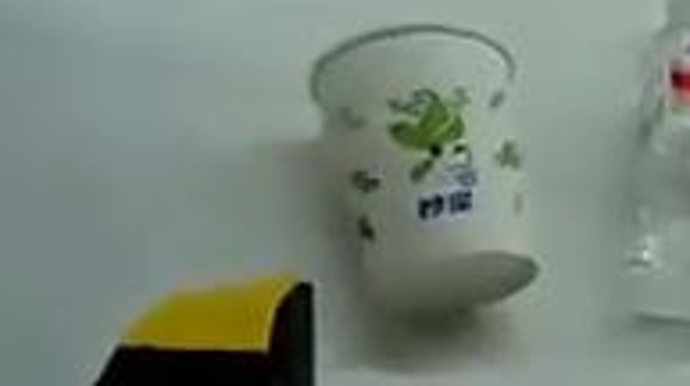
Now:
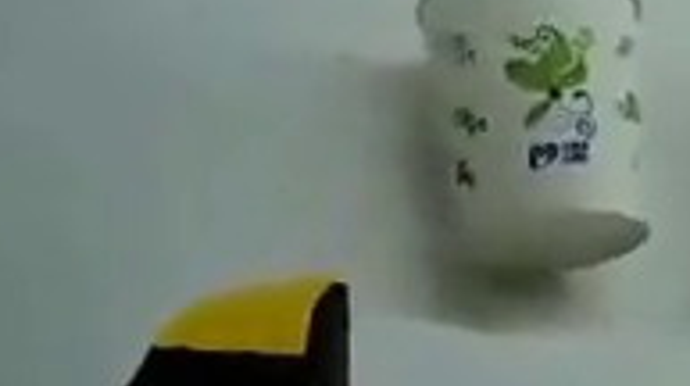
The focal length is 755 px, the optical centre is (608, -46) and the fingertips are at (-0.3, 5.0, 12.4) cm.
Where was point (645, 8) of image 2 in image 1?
[517, 61]
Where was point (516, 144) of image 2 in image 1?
[406, 199]
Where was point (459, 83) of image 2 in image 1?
[351, 149]
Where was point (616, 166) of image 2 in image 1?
[500, 209]
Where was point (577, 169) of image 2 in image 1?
[463, 217]
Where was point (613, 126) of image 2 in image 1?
[493, 174]
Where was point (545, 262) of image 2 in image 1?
[458, 301]
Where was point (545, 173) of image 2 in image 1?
[434, 223]
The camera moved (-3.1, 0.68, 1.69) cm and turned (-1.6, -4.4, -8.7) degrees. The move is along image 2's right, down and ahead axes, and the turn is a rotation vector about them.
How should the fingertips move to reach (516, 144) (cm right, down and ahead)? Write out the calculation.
In image 1: (406, 199)
Lens distortion: too large to triangulate
Depth ≈ 19.6 cm
Right of the camera ≈ -2.4 cm
Down from the camera ≈ 5.1 cm
From the fingertips = (right, down, depth) - fingertips = (-2.4, 5.1, 19.6) - (-0.3, 5.0, 12.4) = (-2.1, 0.1, 7.2) cm
If I closed now, would that point be between the fingertips? no
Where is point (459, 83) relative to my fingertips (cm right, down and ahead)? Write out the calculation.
In image 1: (351, 149)
Lens distortion: too large to triangulate
Depth ≈ 21.1 cm
Right of the camera ≈ -4.3 cm
Down from the camera ≈ 3.7 cm
From the fingertips = (right, down, depth) - fingertips = (-4.3, 3.7, 21.1) - (-0.3, 5.0, 12.4) = (-4.0, -1.3, 8.7) cm
If I closed now, would that point be between the fingertips? no
